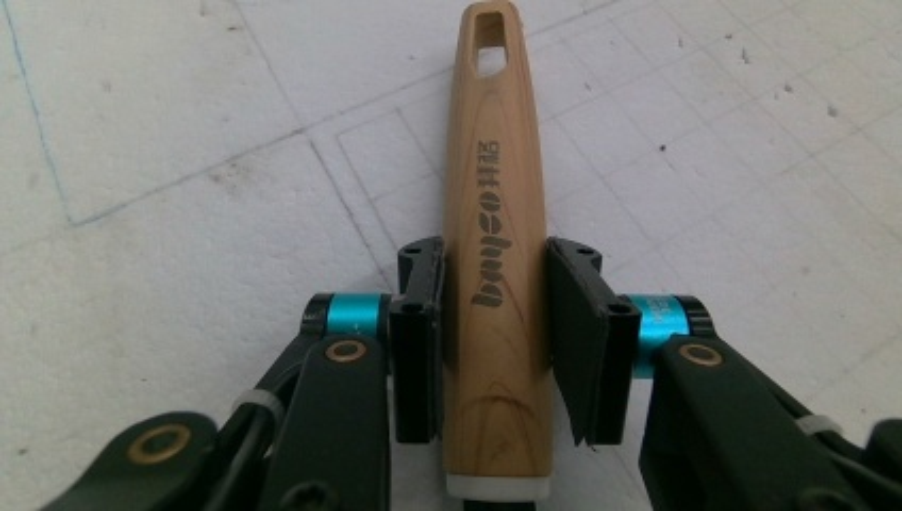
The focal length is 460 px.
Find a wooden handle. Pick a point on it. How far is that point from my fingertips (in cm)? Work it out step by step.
Where the fingertips would meet: at (490, 286), depth ≈ 11.4 cm
Wooden handle: at (496, 435), depth ≈ 7.8 cm
Ahead = object depth - fingertip depth = 7.8 - 11.4 = -3.6 cm
Right of the fingertips ≈ -0.2 cm
Down from the fingertips ≈ 2.3 cm
Total distance = √(ahead² + right² + down²) = √((-3.6)² + (-0.2)² + 2.3²) = 4.3 cm
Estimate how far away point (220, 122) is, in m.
0.134
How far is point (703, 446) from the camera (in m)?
0.054
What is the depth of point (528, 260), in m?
0.089
